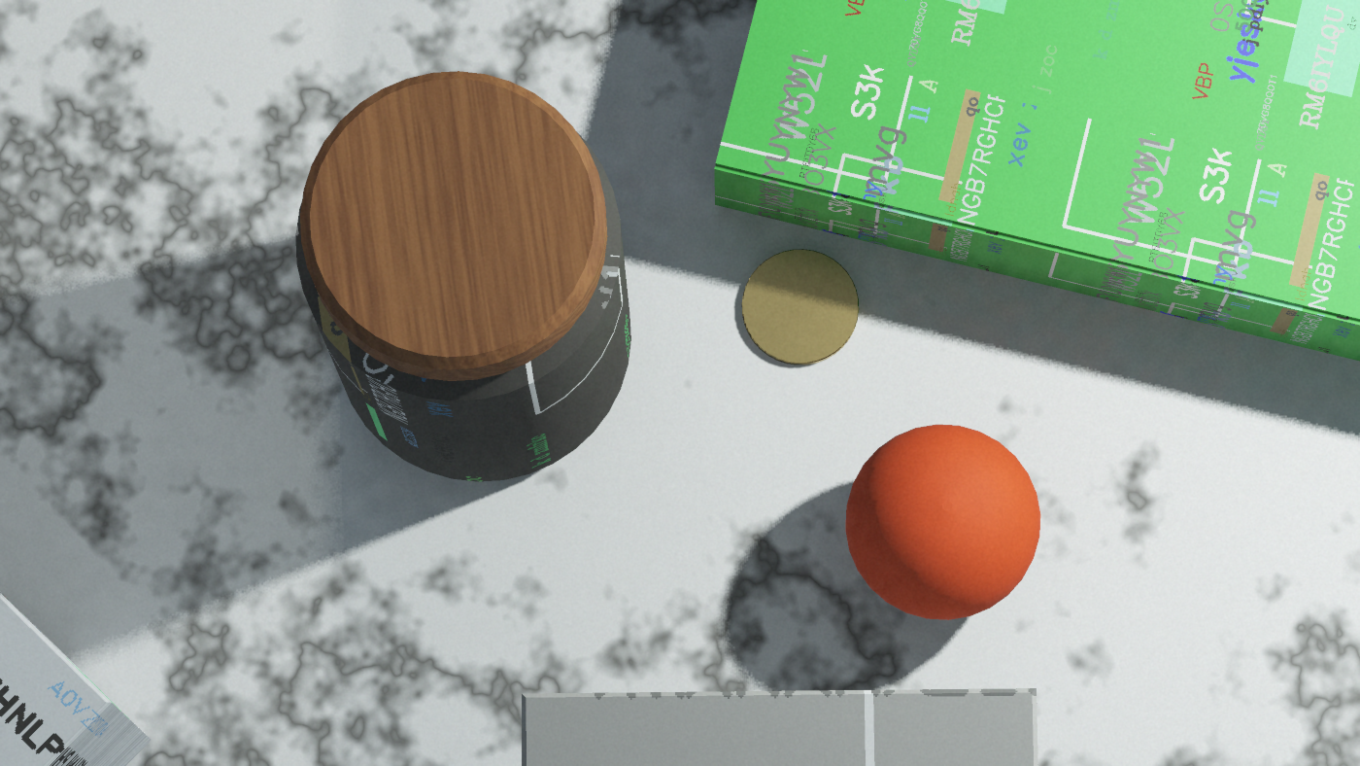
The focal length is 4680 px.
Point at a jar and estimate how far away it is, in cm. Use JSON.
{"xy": [466, 274], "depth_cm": 86.7}
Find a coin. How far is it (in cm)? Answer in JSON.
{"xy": [799, 306], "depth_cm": 98.1}
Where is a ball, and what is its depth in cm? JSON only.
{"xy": [942, 522], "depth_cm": 93.4}
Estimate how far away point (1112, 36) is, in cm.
95.9
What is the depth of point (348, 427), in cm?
98.0
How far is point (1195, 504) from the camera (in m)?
0.975
